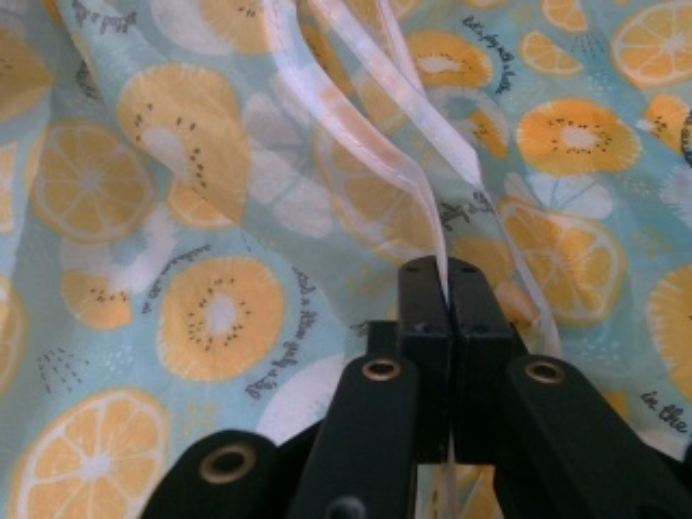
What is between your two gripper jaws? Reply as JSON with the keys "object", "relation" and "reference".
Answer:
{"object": "white strip", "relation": "between", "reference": "gripper jaws"}
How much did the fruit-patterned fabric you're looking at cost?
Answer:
Can't tell from the photo
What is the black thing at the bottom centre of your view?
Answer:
My gripper's jaws
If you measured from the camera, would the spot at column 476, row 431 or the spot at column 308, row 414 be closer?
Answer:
the spot at column 476, row 431
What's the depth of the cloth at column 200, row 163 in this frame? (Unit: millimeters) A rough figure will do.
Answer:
150 mm
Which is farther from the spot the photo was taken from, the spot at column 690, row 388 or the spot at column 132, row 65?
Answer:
the spot at column 132, row 65
